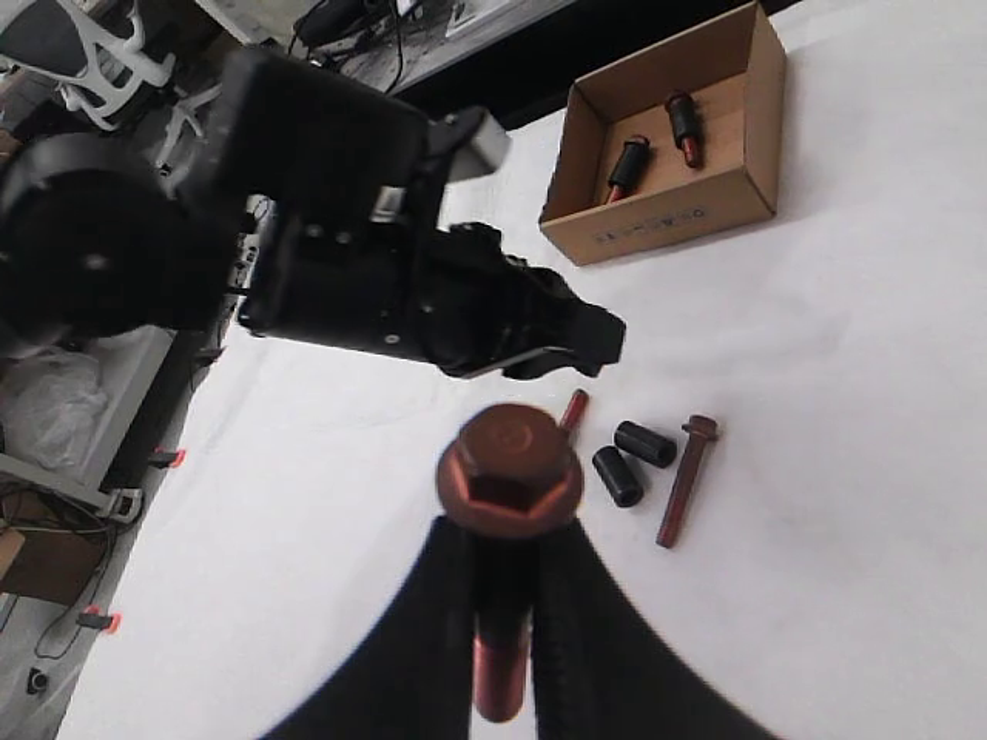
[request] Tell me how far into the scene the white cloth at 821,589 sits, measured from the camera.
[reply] 356 millimetres.
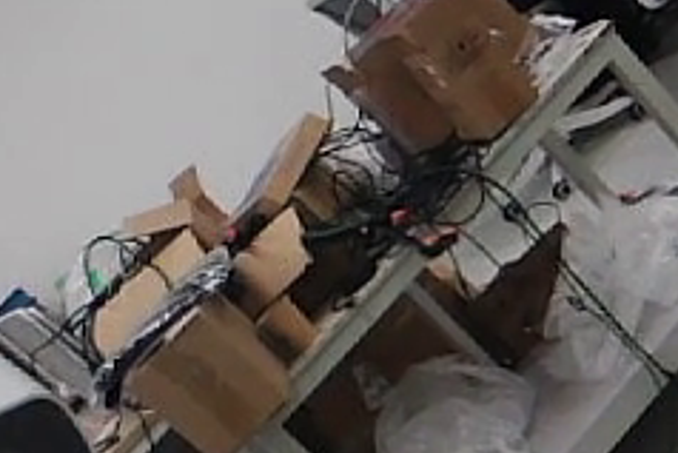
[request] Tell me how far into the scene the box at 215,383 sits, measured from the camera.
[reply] 2317 millimetres.
